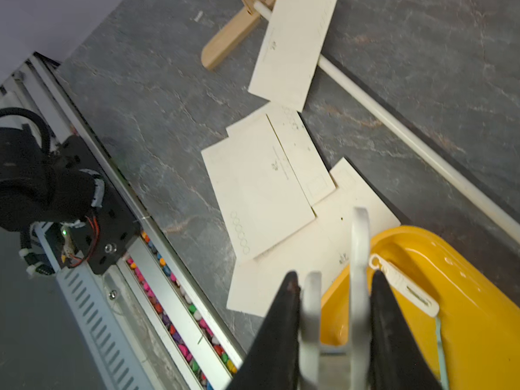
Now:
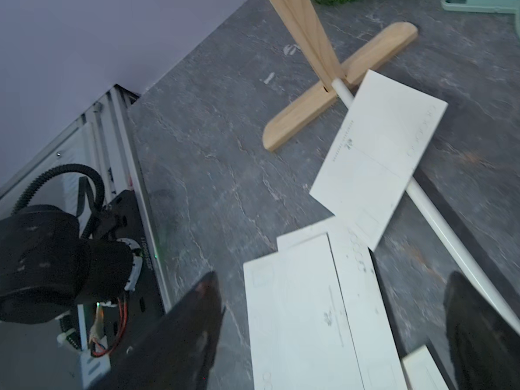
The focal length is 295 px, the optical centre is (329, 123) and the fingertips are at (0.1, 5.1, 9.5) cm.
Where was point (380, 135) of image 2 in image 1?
[295, 31]
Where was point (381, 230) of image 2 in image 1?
[304, 97]
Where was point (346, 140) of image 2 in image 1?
[270, 43]
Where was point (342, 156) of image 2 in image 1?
[269, 56]
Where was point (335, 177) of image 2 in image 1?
[266, 73]
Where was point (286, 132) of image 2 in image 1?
[220, 52]
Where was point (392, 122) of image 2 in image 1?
[302, 19]
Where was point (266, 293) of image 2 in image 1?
[223, 165]
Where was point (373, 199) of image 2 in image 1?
[296, 78]
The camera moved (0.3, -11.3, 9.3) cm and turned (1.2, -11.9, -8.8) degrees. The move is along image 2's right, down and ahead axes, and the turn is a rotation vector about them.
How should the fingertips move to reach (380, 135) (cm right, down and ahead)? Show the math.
In image 1: (295, 31)
Lens distortion: small, but non-square pixels can throw off triangulation
Depth ≈ 29.4 cm
Right of the camera ≈ 5.1 cm
Down from the camera ≈ 1.0 cm
Offset = (right, down, depth) - fingertips = (5.1, 1.0, 29.4) - (0.1, 5.1, 9.5) = (5.0, -4.1, 19.9) cm
Between the fingers? no
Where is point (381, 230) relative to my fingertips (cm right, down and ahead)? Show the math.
In image 1: (304, 97)
Lens distortion: small, but non-square pixels can throw off triangulation
Depth ≈ 27.2 cm
Right of the camera ≈ 4.7 cm
Down from the camera ≈ 9.1 cm
Offset = (right, down, depth) - fingertips = (4.7, 9.1, 27.2) - (0.1, 5.1, 9.5) = (4.6, 4.0, 17.7) cm
Between the fingers? no
